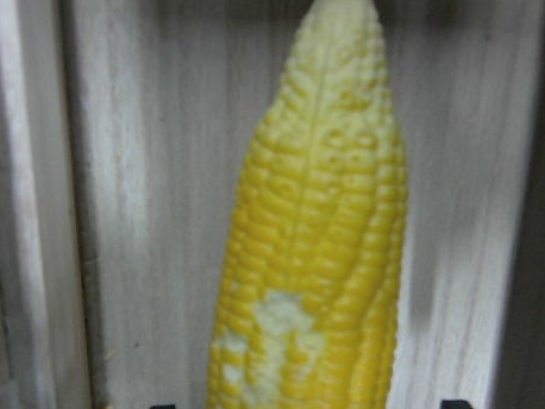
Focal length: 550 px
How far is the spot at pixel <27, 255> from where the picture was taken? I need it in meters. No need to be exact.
about 0.11m
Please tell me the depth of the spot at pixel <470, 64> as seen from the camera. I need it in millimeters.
about 164mm
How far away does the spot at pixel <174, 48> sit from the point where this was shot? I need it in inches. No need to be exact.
about 6in
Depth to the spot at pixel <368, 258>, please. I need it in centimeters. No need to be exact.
about 12cm
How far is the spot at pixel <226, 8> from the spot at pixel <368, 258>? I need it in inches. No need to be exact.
about 3in
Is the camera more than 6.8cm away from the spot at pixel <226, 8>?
yes
